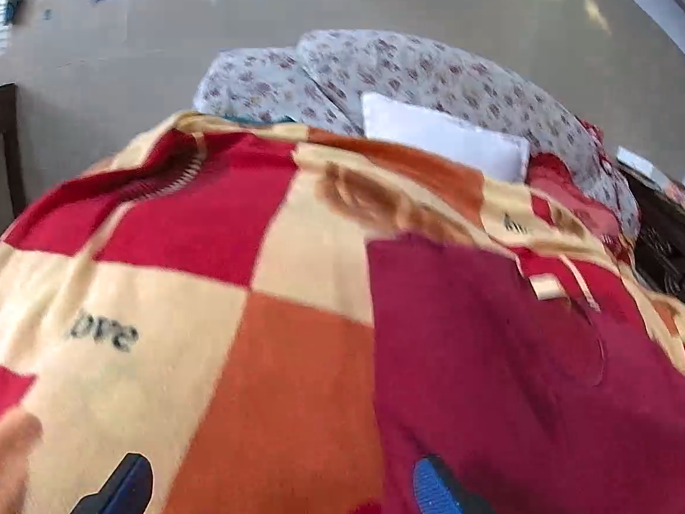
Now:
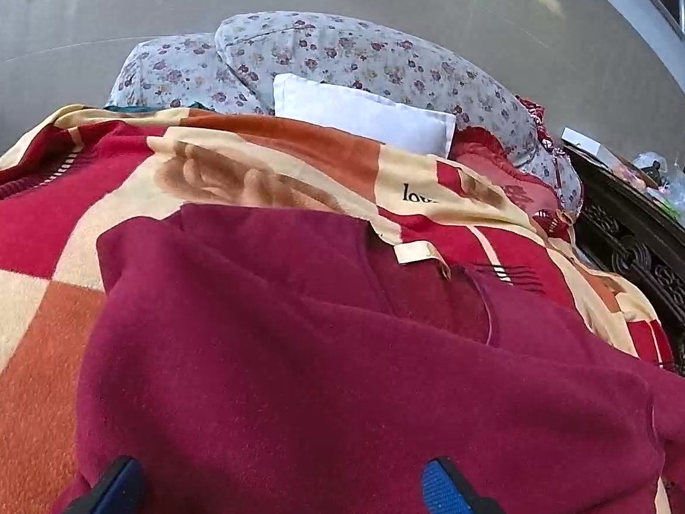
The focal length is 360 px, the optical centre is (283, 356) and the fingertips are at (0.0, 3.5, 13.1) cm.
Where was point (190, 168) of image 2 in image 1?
[345, 190]
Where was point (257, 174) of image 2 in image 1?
[408, 202]
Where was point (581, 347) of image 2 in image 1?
[664, 375]
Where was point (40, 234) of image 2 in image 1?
[220, 240]
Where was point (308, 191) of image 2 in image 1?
[448, 221]
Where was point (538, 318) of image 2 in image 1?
[635, 350]
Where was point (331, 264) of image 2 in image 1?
[504, 299]
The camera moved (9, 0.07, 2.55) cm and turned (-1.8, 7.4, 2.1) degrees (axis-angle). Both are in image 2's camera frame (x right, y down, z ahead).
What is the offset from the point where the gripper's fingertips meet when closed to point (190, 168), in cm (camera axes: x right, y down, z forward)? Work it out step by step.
Same point in image 1: (345, 190)
Lens distortion: too large to triangulate
Depth ≈ 26.7 cm
Right of the camera ≈ -7.9 cm
Down from the camera ≈ -15.9 cm
From the fingertips = (right, down, depth) − fingertips = (-7.9, -15.9, 26.7) − (0.0, 3.5, 13.1) = (-7.9, -19.4, 13.6) cm
Between the fingers? no
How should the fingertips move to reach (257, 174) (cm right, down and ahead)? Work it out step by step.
Same point in image 1: (408, 202)
Lens distortion: too large to triangulate
Depth ≈ 26.8 cm
Right of the camera ≈ -2.2 cm
Down from the camera ≈ -14.9 cm
From the fingertips = (right, down, depth) − fingertips = (-2.2, -14.9, 26.8) − (0.0, 3.5, 13.1) = (-2.2, -18.4, 13.7) cm
Between the fingers? no
